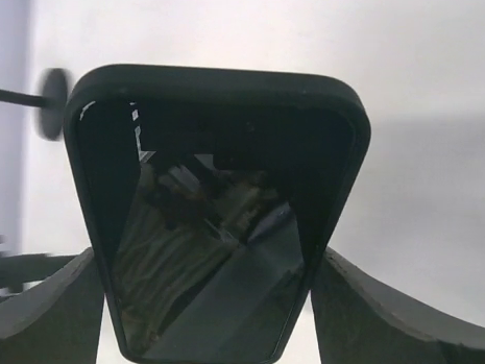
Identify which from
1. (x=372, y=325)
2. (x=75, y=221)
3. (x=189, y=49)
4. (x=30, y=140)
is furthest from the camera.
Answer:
(x=30, y=140)

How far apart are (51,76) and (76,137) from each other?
23.91 inches

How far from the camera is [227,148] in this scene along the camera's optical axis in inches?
4.00

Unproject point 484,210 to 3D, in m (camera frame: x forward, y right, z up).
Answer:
(0.209, 0.120, -0.014)

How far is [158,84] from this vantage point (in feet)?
0.296

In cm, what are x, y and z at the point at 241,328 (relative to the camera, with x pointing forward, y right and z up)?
(15.5, 0.0, -5.7)

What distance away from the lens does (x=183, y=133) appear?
0.319 ft

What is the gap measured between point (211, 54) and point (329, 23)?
122 mm

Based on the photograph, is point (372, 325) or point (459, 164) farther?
point (459, 164)

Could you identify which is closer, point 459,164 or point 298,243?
point 298,243

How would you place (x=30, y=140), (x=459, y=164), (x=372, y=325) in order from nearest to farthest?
(x=372, y=325)
(x=459, y=164)
(x=30, y=140)

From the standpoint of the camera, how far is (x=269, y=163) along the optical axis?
106 mm

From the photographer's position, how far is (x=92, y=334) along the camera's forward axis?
115mm

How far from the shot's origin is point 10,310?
0.278 ft

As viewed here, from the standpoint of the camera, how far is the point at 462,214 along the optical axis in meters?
0.216

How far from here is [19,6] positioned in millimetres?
791

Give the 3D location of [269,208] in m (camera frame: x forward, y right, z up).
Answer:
(0.116, 0.008, -0.007)

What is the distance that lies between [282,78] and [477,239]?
16.5cm

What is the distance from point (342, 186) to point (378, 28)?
18.1 centimetres

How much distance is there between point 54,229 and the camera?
627 mm

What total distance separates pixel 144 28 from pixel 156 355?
39.0 cm

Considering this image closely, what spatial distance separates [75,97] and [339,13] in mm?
232
